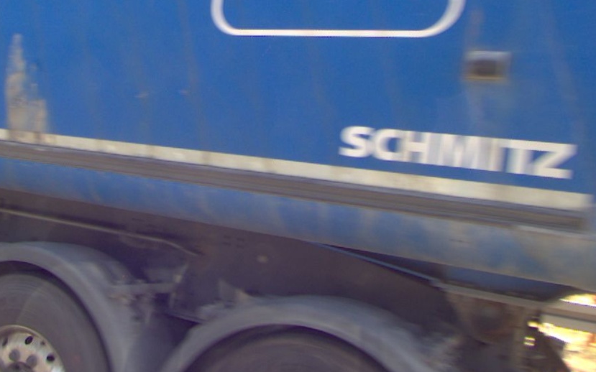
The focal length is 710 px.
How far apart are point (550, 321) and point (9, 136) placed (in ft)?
7.33

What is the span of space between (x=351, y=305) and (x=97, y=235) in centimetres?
128

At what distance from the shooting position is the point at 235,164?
2.51 m

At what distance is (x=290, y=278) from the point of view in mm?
2976

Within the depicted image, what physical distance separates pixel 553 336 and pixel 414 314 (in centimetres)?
46

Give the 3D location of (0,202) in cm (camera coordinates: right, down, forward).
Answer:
(-162, 9, 366)

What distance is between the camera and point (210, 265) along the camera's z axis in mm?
3208

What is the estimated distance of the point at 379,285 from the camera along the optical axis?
114 inches

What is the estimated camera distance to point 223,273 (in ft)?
10.5

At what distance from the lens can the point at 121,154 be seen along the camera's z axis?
269 centimetres

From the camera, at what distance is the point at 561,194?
212 cm

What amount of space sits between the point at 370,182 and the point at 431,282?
59cm

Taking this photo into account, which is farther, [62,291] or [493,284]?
[62,291]

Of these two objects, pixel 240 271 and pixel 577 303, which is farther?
pixel 240 271

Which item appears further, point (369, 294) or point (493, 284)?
point (369, 294)

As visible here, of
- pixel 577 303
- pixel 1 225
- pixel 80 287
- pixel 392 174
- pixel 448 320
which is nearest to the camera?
pixel 392 174

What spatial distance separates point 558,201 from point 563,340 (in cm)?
73

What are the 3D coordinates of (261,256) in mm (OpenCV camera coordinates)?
(-157, 281, 2962)

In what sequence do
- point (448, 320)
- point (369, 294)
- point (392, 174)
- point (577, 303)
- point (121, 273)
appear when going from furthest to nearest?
point (121, 273) → point (369, 294) → point (448, 320) → point (577, 303) → point (392, 174)

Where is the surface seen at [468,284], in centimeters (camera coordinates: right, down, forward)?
(59, 34, 270)

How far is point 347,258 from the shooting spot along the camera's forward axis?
9.41 ft

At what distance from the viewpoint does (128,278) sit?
3.34 m

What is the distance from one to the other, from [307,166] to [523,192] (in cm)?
64
